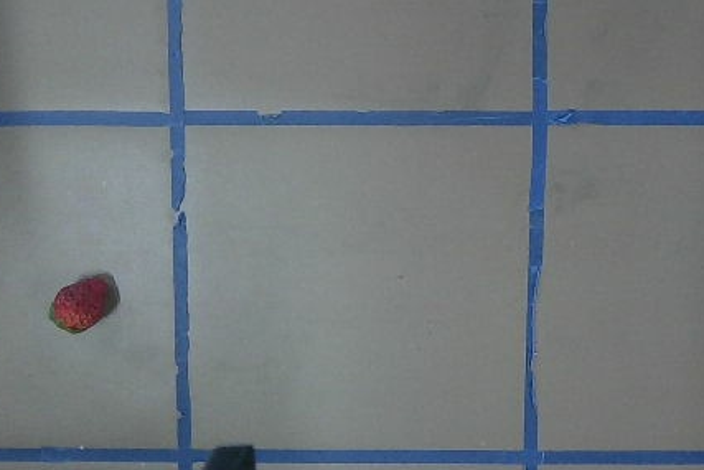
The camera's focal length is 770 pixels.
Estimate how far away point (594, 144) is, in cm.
51.8
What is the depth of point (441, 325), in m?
0.53
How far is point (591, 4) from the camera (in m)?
0.51
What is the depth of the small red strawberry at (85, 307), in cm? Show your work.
Actual size ≈ 3.0 cm
Endpoints: (74, 284), (94, 324)
Apparent size = √((94 - 74)² + (324 - 284)²) = 45 px
Distance from the camera = focal length × actual size / apparent size = 770 × 3.0 / 45 = 51.3 cm
